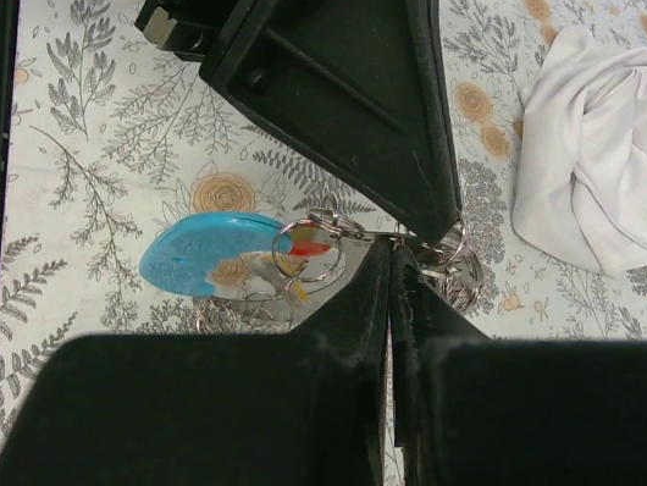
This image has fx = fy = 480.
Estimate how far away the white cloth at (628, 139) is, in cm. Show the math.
Actual size ~ 20.8 cm
Edge pixels: (618, 271), (636, 49)
Size in the image = sqrt((636 - 618)**2 + (271 - 49)**2) = 223 px
Distance = focal length * actual size / size in the image = 480 * 20.8 / 223 = 44.8 cm
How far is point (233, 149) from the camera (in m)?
0.318
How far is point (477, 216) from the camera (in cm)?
38.5
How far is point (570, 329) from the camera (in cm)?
38.5
